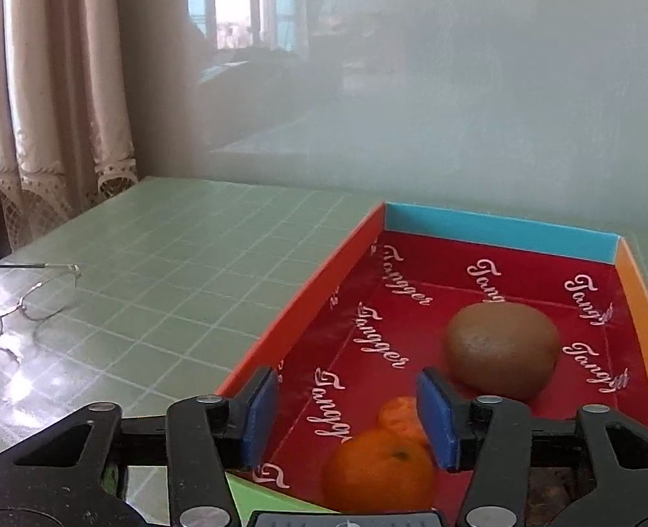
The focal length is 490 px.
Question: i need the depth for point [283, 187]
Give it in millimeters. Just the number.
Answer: 539

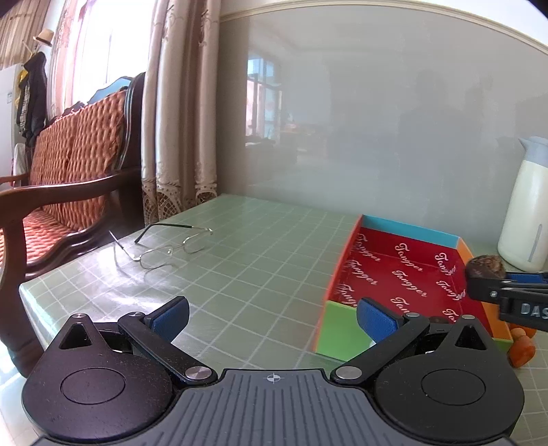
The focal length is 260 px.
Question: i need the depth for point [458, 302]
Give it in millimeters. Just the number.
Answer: 256

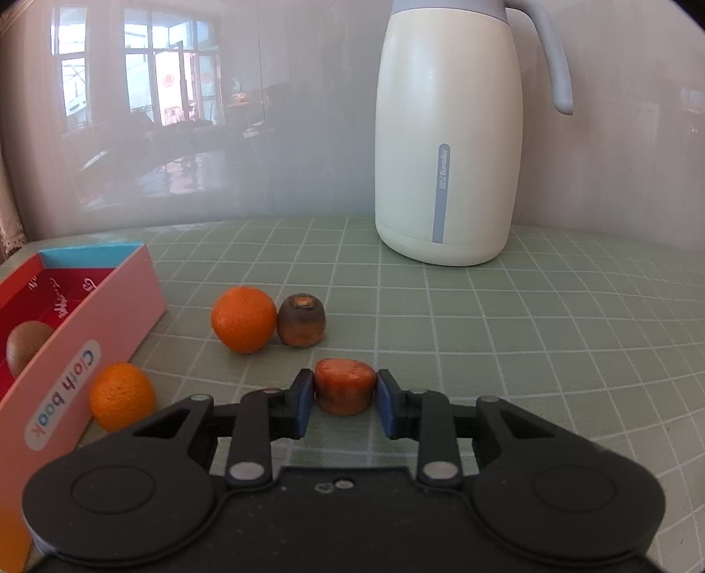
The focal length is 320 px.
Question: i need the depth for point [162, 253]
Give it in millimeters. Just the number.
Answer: 311

